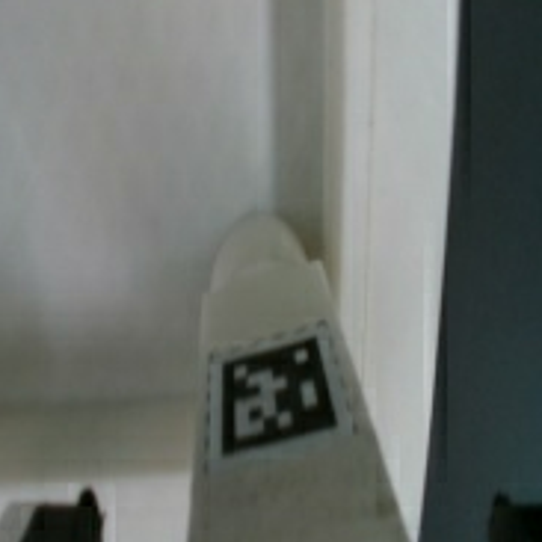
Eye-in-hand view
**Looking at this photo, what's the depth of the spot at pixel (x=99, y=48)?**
~13.2 centimeters

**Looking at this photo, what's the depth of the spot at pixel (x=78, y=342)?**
~14.8 centimeters

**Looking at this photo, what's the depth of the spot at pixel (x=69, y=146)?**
~13.6 centimeters

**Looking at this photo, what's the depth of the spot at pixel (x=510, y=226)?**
~16.0 centimeters

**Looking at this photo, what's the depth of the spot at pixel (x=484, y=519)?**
~18.1 centimeters

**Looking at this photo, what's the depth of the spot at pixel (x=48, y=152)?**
~13.6 centimeters

